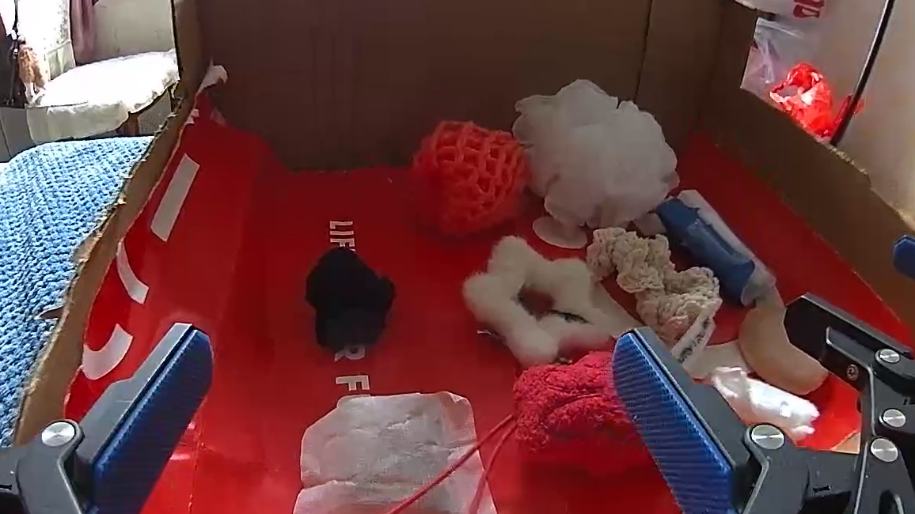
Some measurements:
Operator: How wide should I open the fingers to get around the black pom?
Robot: My estimate is 1.5 inches.
Operator: Could you estimate how far the cardboard box is from the camera?
Robot: It's 10.6 inches away.
Operator: Where along the depth axis is the white gauze sachet, counting from the camera?
Robot: That's 5.3 inches.
Operator: Let me check the distance from the black pom located at (347, 300) to the white gauze sachet located at (391, 459).
Robot: It's about 2.7 inches.
Operator: Range to the black pom?
Robot: That's 7.4 inches.
